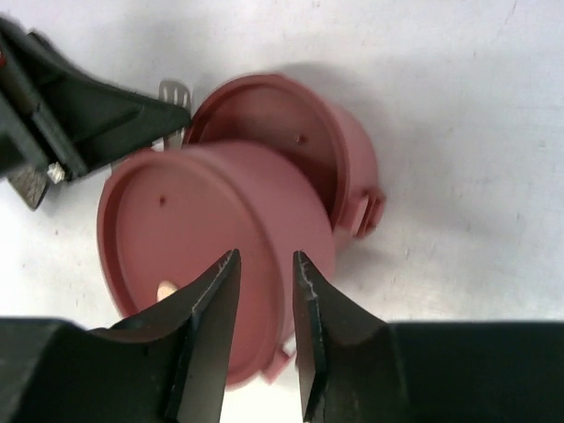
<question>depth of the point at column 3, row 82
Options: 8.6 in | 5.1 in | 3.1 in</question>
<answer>8.6 in</answer>
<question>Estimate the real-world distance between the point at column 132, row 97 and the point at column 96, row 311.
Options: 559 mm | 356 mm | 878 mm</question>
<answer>356 mm</answer>
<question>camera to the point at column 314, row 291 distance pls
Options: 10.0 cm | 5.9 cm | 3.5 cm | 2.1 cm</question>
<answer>10.0 cm</answer>
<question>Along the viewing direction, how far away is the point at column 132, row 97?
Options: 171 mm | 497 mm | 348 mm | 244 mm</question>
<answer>244 mm</answer>
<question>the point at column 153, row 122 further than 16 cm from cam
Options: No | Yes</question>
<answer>Yes</answer>
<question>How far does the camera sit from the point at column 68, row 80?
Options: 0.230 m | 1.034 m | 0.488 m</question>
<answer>0.230 m</answer>
